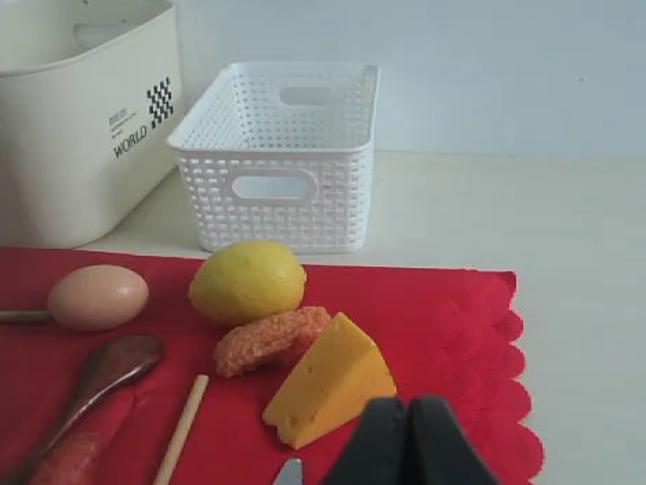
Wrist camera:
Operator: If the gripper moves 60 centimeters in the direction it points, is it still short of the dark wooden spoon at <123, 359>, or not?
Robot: no
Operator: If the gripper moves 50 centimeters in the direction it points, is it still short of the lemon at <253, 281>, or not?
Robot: no
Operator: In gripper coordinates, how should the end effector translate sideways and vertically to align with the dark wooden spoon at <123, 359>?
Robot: left: 15.9 centimeters / down: 12.0 centimeters
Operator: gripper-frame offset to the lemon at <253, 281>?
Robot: left: 8.8 centimeters / down: 8.3 centimeters / forward: 27.9 centimeters
